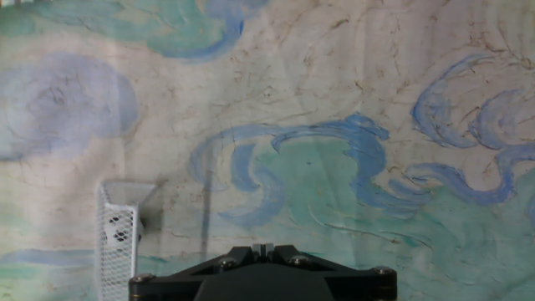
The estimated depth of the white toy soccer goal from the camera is 376 millimeters.
